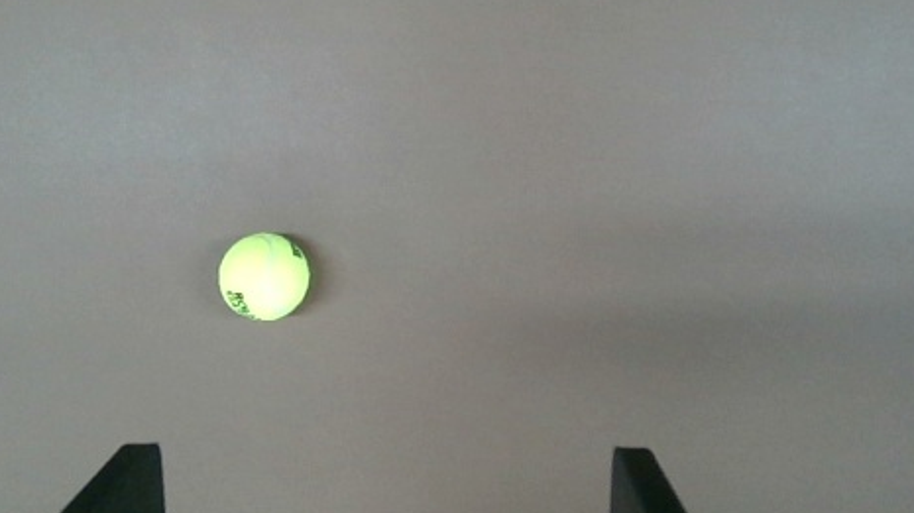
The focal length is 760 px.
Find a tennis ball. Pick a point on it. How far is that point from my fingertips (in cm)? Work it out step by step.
Where the fingertips would meet: at (386, 491), depth: about 16.4 cm
Tennis ball: at (264, 272), depth: about 56.7 cm
Forward = object depth - fingertip depth = 56.7 - 16.4 = 40.3 cm
Right of the fingertips: about -11.6 cm
Down from the fingertips: about -1.1 cm
Distance = sqrt(forward^2 + right^2 + down^2) = sqrt(40.3^2 + (-11.6)^2 + (-1.1)^2) = 42.0 cm
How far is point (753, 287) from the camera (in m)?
0.63
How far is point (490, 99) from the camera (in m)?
0.62
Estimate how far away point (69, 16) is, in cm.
61.2
